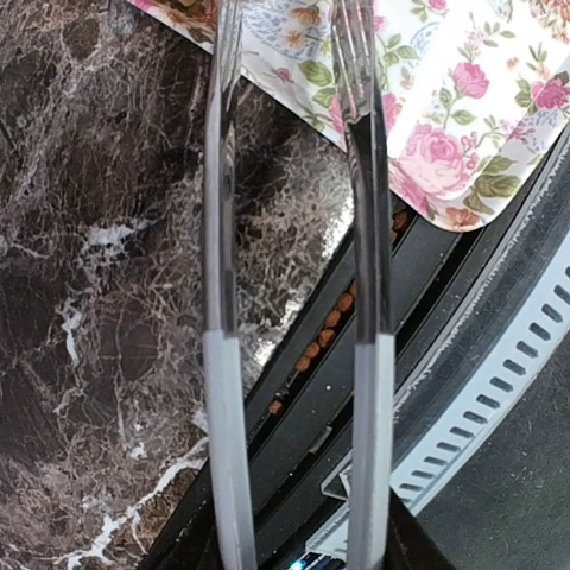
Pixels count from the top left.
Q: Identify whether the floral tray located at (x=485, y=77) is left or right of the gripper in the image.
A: Pretty sure it's right.
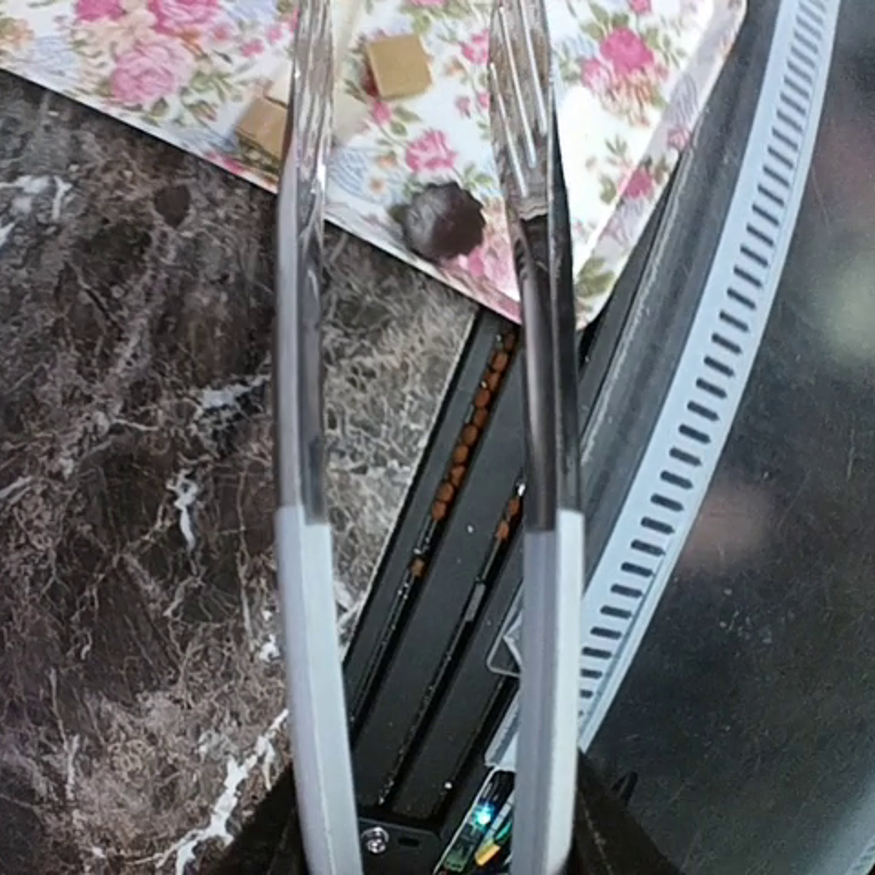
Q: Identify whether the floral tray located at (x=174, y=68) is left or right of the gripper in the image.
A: Pretty sure it's left.
